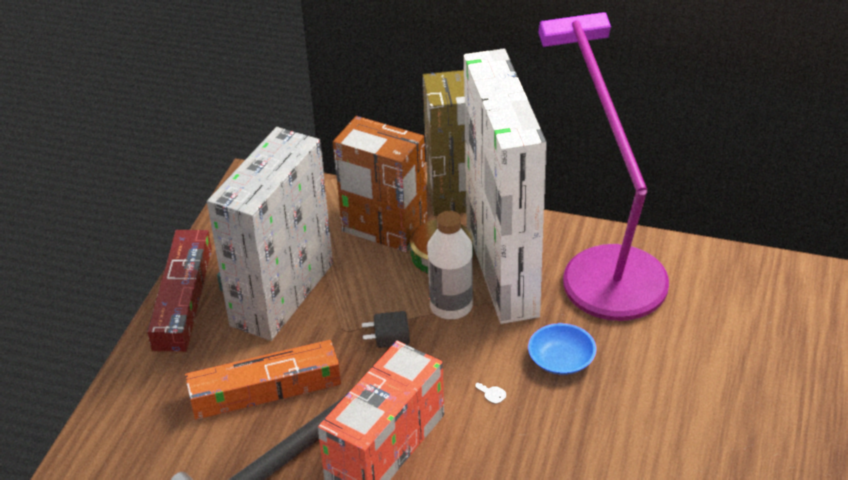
what is the distance from camera to the spot at pixel [42, 156] minus the distance to the key at [492, 394]
1.45 m.
How far does the key at [492, 394] sit from the box at [504, 184]?
0.26 m.
Estimate the distance between the camera and the box at [504, 184].
1.60 m.
Less than 2 m from the camera: is that where the spot at pixel [532, 349] is? Yes or no?
Yes.
